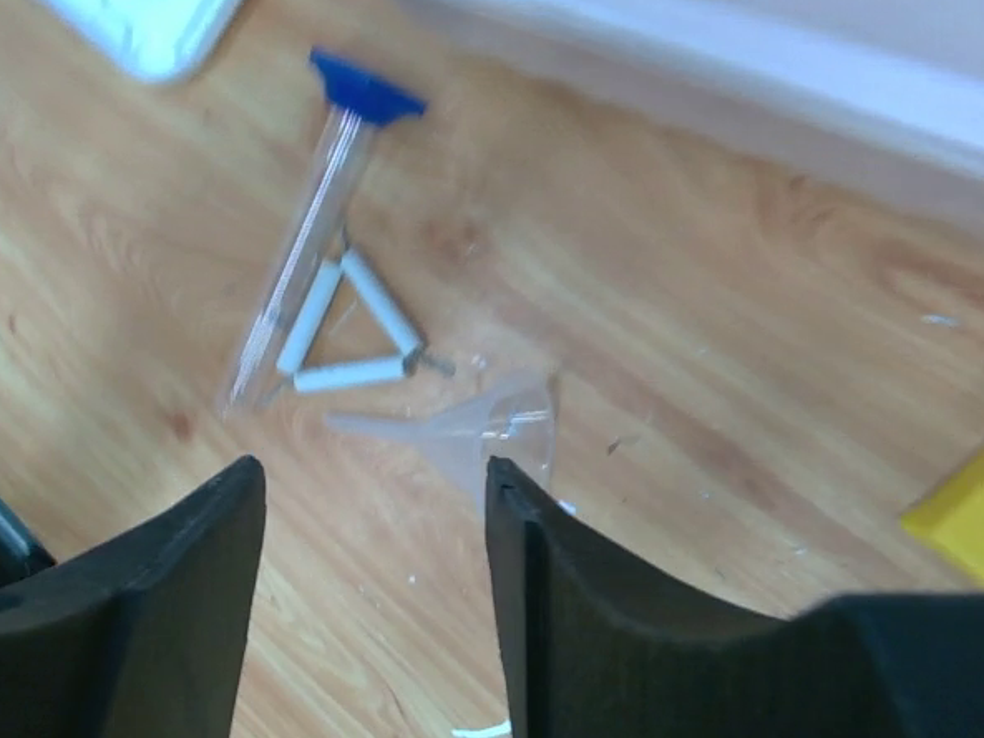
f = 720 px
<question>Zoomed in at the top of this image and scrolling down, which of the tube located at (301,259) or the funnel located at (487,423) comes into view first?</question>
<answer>The tube</answer>
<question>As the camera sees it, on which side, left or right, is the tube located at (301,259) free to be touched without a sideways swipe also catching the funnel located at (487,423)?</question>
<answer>Left</answer>
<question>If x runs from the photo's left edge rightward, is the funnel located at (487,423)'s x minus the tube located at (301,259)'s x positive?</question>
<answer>Yes</answer>
